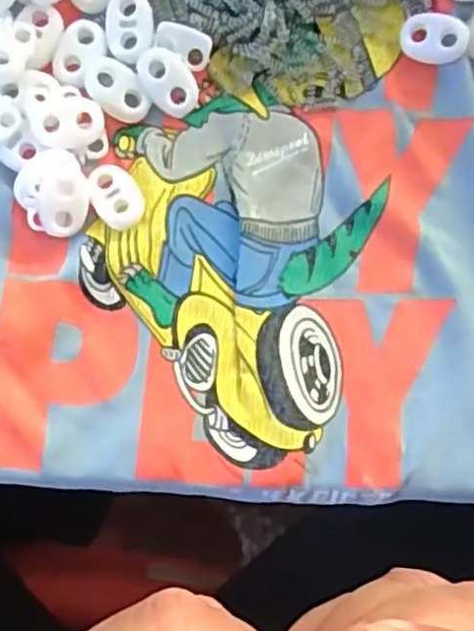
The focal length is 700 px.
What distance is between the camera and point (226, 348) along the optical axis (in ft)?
0.743

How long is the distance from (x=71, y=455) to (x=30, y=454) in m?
0.013

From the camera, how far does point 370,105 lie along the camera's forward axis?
241mm

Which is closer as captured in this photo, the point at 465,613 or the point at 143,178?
the point at 465,613

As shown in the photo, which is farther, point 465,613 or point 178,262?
point 178,262

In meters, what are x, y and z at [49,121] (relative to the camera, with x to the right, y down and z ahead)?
(-0.058, -0.060, 0.221)

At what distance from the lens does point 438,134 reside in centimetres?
24.2

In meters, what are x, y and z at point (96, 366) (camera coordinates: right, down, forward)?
(-0.045, 0.017, 0.223)

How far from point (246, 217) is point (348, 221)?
0.113ft

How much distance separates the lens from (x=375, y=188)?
236 mm

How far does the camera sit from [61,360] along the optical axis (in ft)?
0.727

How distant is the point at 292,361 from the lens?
227 millimetres

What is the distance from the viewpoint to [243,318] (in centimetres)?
22.8

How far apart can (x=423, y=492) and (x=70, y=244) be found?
0.141 meters

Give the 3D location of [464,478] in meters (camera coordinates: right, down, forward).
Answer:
(0.076, 0.054, 0.229)

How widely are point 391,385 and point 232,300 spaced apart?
60 mm

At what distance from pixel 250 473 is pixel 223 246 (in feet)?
0.247

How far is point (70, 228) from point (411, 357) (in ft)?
0.391

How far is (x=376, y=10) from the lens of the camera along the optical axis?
24.7 cm

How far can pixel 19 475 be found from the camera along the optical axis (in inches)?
8.55
